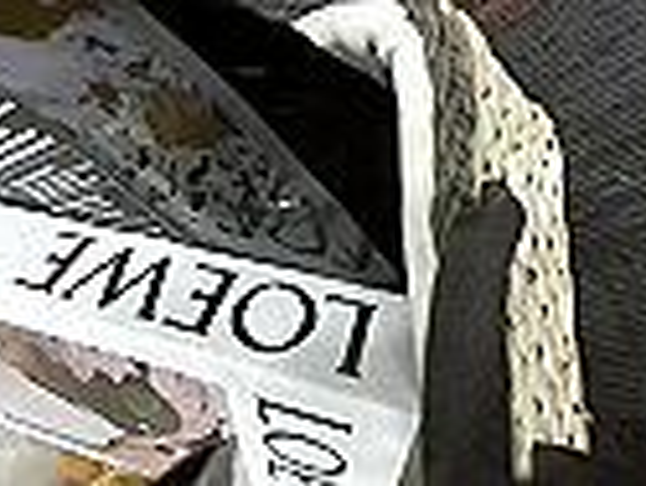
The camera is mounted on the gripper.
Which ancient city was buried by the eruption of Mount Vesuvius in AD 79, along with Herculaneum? Pompeii
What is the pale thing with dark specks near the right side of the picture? a cream, textured piece of material
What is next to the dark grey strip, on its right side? A cream-coloured material with small dark specks is to the right of the dark grey strip.
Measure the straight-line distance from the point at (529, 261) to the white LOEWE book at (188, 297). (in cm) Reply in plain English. approx 13.4 centimeters
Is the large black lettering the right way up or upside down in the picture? The large black lettering is upside down.
